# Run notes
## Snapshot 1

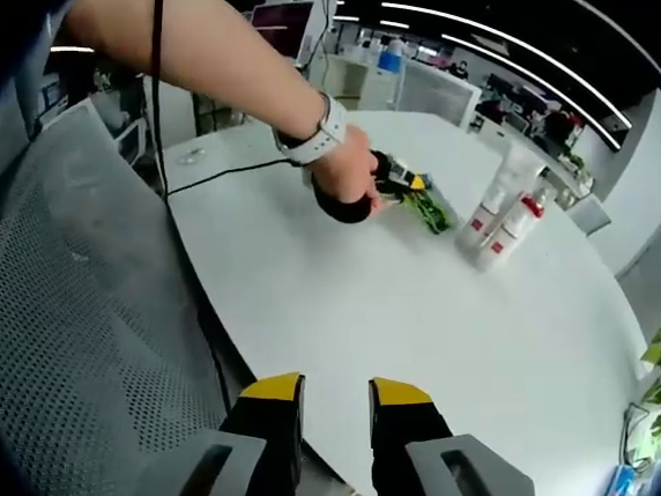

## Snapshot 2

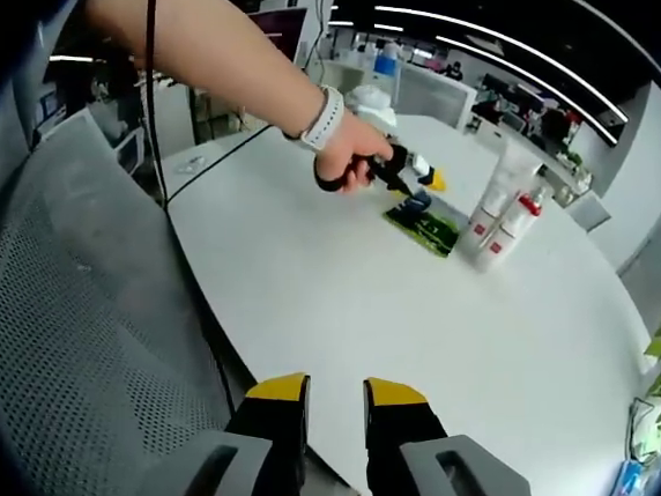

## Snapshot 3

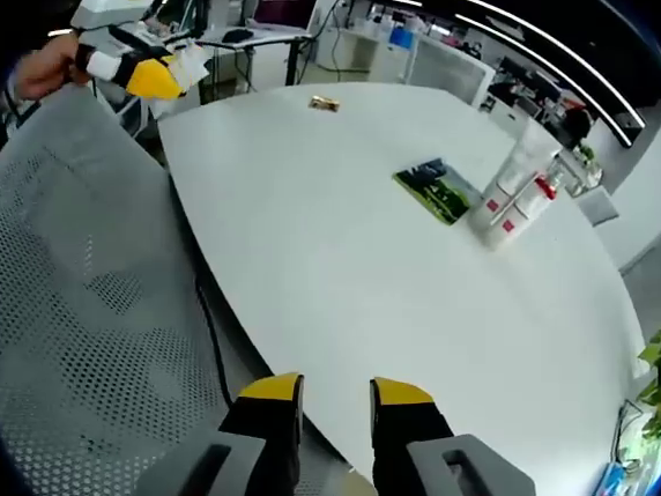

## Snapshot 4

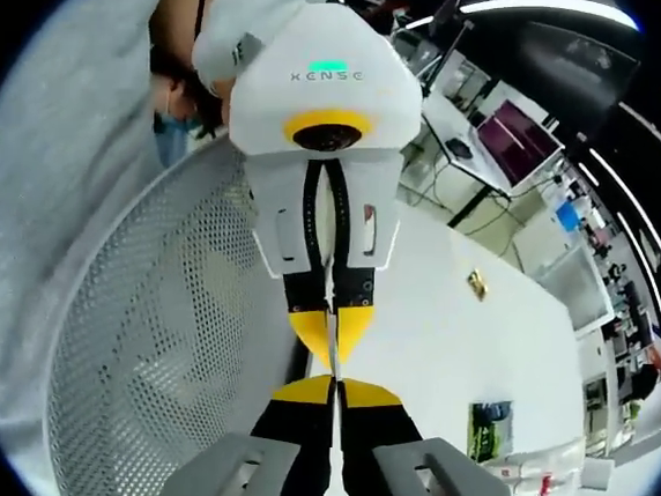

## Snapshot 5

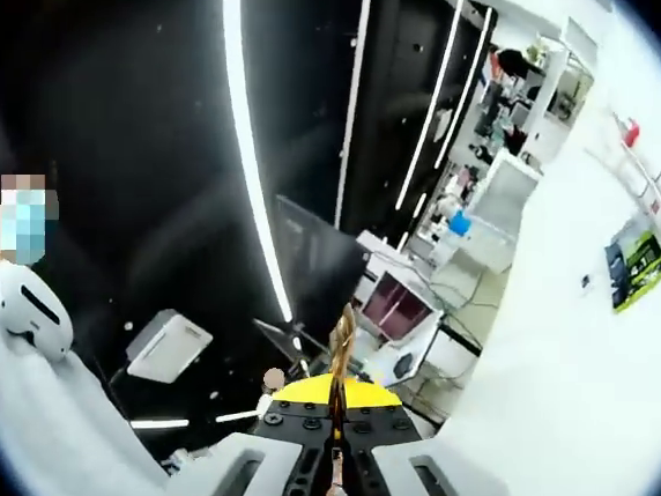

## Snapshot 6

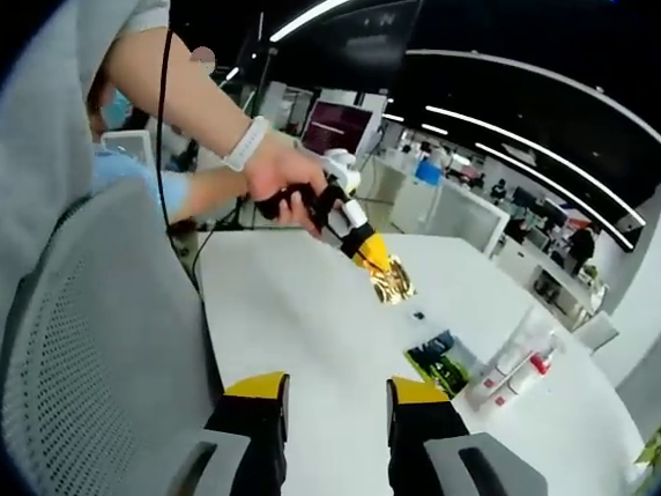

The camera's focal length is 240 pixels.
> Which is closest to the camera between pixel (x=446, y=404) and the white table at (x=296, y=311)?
pixel (x=446, y=404)
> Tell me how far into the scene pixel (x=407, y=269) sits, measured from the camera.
24.6in
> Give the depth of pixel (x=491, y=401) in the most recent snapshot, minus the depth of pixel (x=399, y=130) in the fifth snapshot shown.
-144.2in
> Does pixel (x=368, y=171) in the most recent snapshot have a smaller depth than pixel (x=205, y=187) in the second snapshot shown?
no
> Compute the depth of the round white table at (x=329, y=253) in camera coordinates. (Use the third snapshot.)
9.8in
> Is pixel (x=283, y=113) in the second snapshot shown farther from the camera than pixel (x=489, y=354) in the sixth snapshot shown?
no
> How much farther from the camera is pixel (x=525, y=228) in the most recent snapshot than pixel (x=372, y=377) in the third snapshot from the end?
61.8in
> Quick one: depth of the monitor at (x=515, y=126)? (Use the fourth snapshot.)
21.8in
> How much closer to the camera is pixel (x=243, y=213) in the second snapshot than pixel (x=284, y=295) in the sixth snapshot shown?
3.2in
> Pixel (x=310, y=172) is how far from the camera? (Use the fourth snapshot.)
4.6in
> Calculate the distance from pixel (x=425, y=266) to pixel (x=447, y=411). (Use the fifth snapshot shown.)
106.5in
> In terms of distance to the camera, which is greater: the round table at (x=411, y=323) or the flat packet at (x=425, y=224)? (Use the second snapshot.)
the flat packet
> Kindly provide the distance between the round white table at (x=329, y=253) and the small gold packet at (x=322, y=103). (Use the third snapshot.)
15.5in
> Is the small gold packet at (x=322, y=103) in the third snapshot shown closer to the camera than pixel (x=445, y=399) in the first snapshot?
no
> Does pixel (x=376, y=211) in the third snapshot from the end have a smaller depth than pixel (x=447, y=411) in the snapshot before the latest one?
yes
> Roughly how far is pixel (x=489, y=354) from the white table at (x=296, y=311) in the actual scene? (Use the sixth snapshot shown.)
16.1in
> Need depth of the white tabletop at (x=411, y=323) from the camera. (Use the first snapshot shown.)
9.6in
